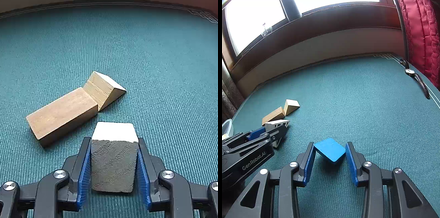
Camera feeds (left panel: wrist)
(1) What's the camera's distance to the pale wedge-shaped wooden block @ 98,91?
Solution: Around 15.6 cm.
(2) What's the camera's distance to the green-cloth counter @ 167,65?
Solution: Around 20.5 cm.
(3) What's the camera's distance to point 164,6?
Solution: Around 34.0 cm.
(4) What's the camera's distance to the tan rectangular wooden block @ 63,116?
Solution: Around 13.7 cm.
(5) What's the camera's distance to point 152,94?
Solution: Around 17.5 cm.
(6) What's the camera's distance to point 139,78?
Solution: Around 18.8 cm.
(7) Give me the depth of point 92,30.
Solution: Around 25.1 cm.
